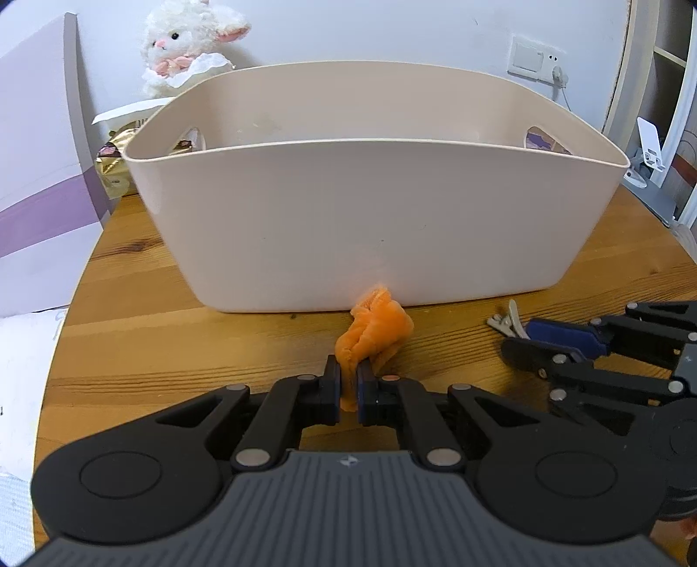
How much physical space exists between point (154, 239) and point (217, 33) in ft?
0.98

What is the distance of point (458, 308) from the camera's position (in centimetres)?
21.1

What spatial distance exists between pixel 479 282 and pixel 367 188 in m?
0.10

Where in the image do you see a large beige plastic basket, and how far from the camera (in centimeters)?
[370,227], 14.4 centimeters

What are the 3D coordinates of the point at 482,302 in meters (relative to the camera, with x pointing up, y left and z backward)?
(-0.011, -0.093, -0.214)

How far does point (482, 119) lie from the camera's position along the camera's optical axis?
0.29 m

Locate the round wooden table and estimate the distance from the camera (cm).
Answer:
[174,345], 18.9 cm

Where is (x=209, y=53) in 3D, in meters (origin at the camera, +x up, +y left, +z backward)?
(0.309, 0.186, -0.322)

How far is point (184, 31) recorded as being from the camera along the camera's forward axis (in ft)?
0.93

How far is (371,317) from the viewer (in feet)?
0.53

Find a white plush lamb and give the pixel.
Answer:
[192,44]

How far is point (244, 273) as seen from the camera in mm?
167

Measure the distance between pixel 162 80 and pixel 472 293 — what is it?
439mm

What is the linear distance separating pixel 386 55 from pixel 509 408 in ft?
1.90

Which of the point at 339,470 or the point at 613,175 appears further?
the point at 613,175

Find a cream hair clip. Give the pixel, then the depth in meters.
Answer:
(515,320), 0.185 meters

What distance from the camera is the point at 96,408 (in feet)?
0.50

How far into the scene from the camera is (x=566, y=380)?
116mm

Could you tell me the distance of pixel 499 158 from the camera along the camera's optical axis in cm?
11.6

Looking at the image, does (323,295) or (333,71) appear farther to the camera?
(333,71)

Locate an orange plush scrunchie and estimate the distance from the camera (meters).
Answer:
(375, 332), 0.154 meters

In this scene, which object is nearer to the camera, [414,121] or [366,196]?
[366,196]

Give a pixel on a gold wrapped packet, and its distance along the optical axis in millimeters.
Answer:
(116,166), 290 millimeters
